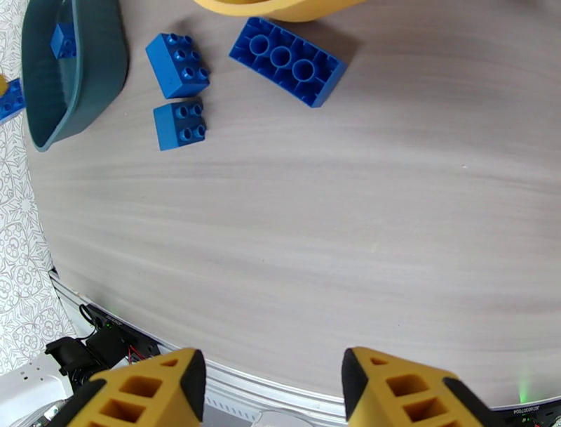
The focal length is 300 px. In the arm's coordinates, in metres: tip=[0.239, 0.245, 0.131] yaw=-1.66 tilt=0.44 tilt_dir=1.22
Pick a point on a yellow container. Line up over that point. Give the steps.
Yellow container: pixel (273, 10)
Spot straight below the gripper: (357, 231)
Error right in the image ≈ -0.027 m
Error up in the image ≈ 0.122 m
Image right, in the arm's axes = (cos(yaw), sin(yaw)) = (cos(-1.66), sin(-1.66)) = (-0.089, -0.996)
Image up, in the arm's axes = (-sin(yaw), cos(yaw)) = (0.996, -0.089)
Move = error right × image right + error up × image up = -0.027 × (-0.089, -0.996) + 0.122 × (0.996, -0.089) = (0.124, 0.016) m
Target = tip + move = (0.239, 0.245) + (0.124, 0.016) = (0.363, 0.261) m
Distance to move = √(0.124² + 0.016²) = 0.125 m
Lined up before the move (within 0.02 m)? 0.125 ≥ 0.02, so no
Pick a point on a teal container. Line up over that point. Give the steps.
Teal container: pixel (69, 90)
Spot straight below the gripper: (357, 231)
Error right in the image ≈ -0.335 m
Error up in the image ≈ 0.132 m
Image right, in the arm's axes = (cos(yaw), sin(yaw)) = (cos(-1.66), sin(-1.66)) = (-0.089, -0.996)
Image up, in the arm's axes = (-sin(yaw), cos(yaw)) = (0.996, -0.089)
Move = error right × image right + error up × image up = -0.335 × (-0.089, -0.996) + 0.132 × (0.996, -0.089) = (0.161, 0.322) m
Target = tip + move = (0.239, 0.245) + (0.161, 0.322) = (0.400, 0.567) m
Distance to move = √(0.161² + 0.322²) = 0.360 m
Lined up before the move (within 0.02 m)? 0.360 ≥ 0.02, so no
